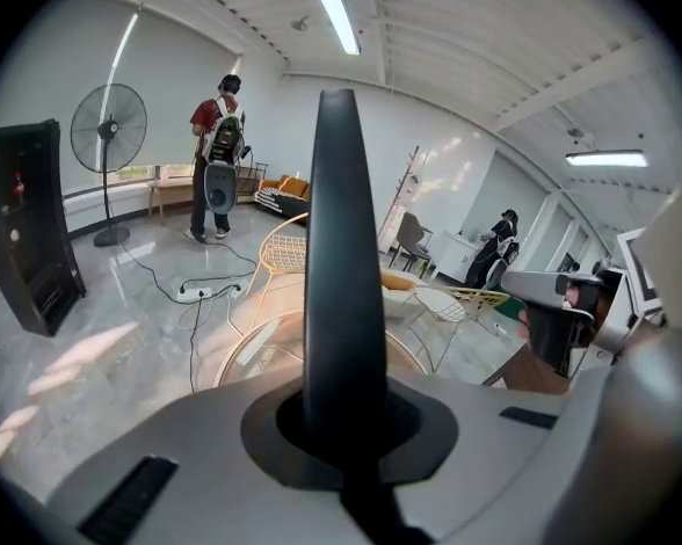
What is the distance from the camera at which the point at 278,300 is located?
123.1 cm

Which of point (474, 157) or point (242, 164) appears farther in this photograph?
point (242, 164)

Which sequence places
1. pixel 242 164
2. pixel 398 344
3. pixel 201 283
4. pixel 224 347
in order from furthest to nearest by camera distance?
pixel 242 164 > pixel 201 283 > pixel 224 347 > pixel 398 344

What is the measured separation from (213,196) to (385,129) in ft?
9.221

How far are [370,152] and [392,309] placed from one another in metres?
2.755

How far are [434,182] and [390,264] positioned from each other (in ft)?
5.488

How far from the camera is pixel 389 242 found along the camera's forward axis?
2.944 m

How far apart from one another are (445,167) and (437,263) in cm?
166.1

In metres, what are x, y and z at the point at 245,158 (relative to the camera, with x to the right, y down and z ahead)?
(-1.853, -2.216, 2.802)

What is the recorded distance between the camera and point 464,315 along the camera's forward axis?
969mm

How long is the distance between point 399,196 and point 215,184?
8.312 feet

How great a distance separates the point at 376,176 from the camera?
110.52 inches

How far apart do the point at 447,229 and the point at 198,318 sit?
138.54 inches

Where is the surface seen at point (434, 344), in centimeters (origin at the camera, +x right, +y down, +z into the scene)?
(80.6, 62.9, 135.4)

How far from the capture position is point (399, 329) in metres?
1.401

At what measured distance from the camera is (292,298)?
1304 millimetres

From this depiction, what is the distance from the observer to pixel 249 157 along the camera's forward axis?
2.881 metres

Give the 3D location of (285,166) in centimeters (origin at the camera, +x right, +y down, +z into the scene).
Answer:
(-109.3, -210.9, 308.9)

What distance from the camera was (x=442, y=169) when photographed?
2.470 meters

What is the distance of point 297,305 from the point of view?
1253 millimetres

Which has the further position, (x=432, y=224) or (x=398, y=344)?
(x=432, y=224)

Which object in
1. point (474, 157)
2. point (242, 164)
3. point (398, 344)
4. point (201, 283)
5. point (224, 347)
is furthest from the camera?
point (242, 164)

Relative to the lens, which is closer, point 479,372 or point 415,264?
point 479,372
